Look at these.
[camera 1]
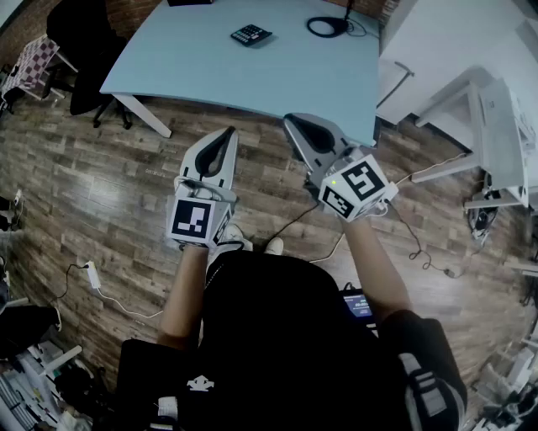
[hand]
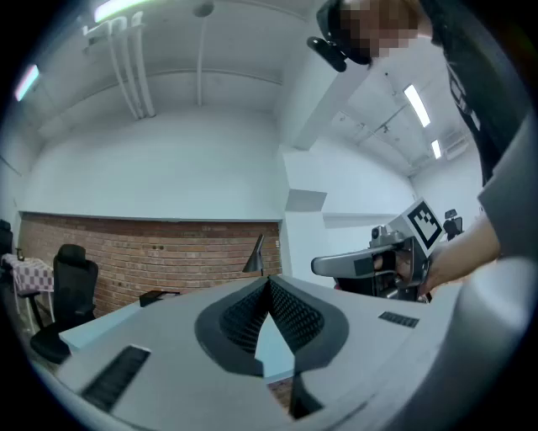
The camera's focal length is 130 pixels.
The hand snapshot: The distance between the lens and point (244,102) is 145.4 centimeters.
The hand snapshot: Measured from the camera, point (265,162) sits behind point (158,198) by 44.1 centimeters.
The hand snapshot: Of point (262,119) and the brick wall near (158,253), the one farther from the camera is point (262,119).
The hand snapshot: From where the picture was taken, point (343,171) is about 168.2 centimeters away.
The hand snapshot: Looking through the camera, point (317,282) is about 96.6 centimeters away.
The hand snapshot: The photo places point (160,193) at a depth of 85.0 centimeters.
